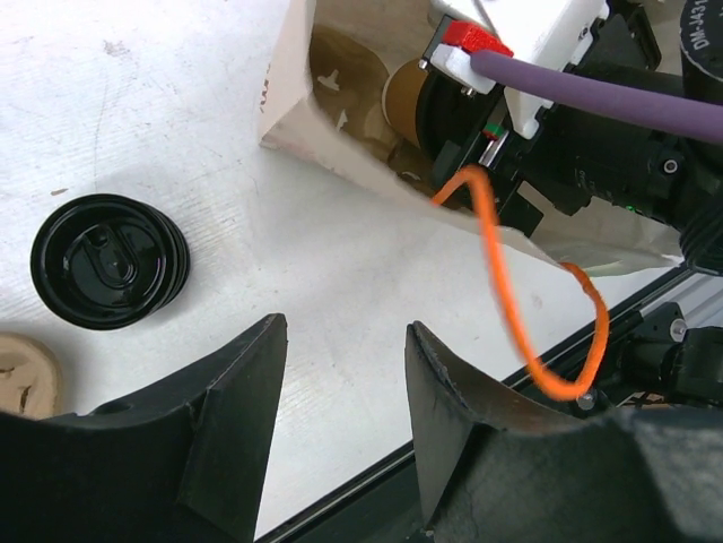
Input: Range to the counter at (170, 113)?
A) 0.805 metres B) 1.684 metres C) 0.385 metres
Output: C
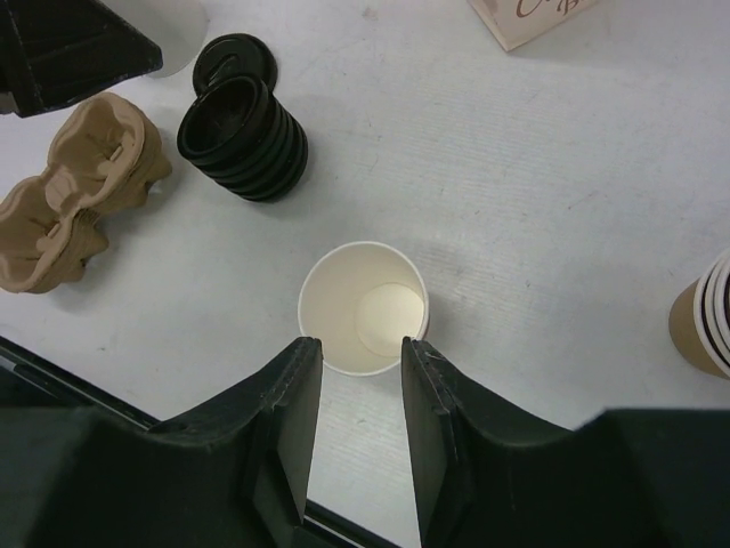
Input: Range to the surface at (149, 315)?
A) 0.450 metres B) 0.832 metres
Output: A
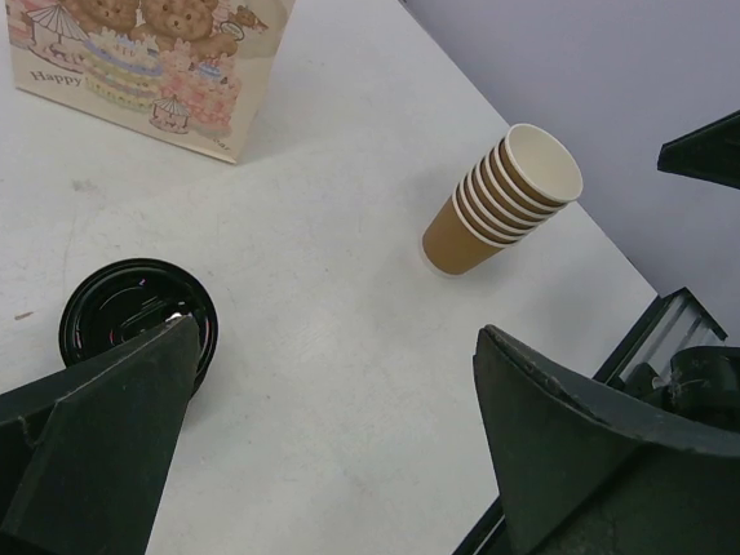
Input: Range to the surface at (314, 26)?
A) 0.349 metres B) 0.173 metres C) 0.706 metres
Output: C
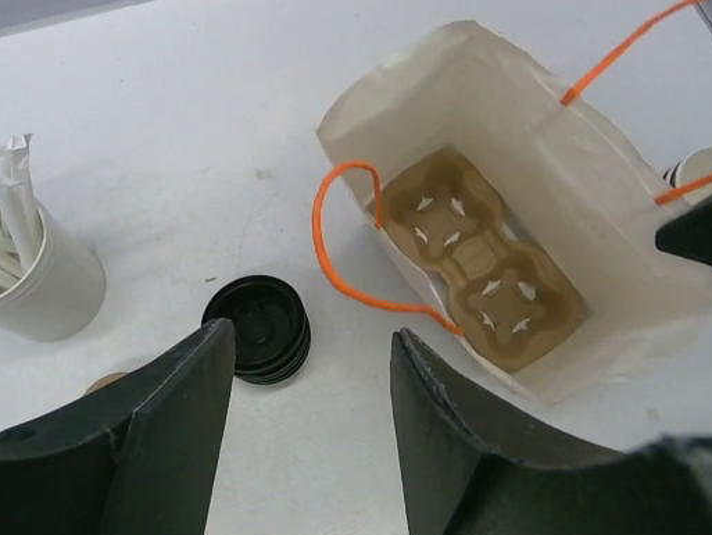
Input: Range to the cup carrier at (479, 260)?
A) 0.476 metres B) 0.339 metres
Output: A
